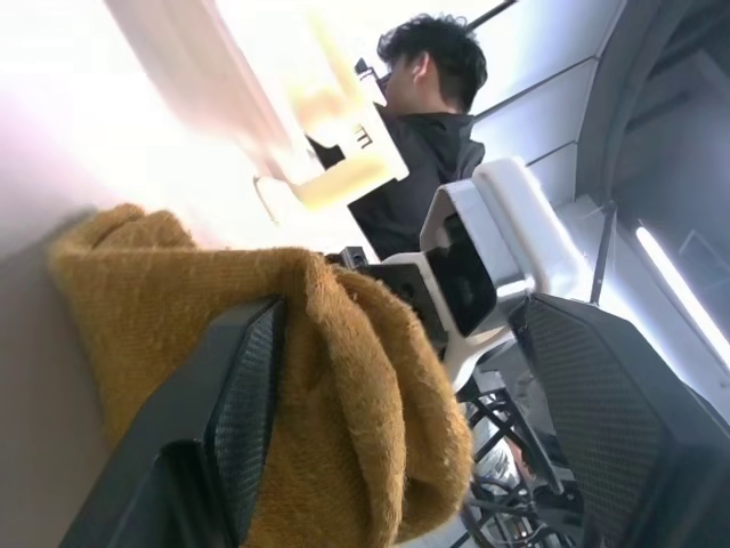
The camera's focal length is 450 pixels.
Depth check: which is nearer the camera, the spot at pixel (x=443, y=281) or the sock seen at (x=170, y=297)?
Answer:
The sock seen at (x=170, y=297)
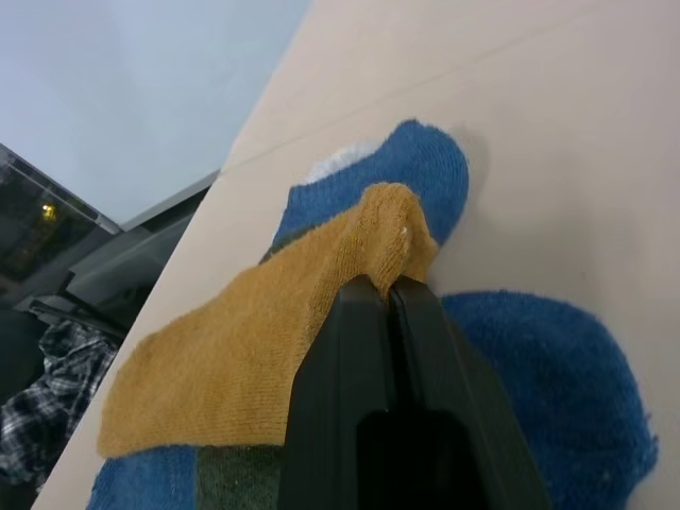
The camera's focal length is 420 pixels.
Depth check: which is nearer the camera, the mustard-yellow sock seen at (x=251, y=350) or the spot at pixel (x=611, y=422)?
Answer:
The spot at pixel (x=611, y=422)
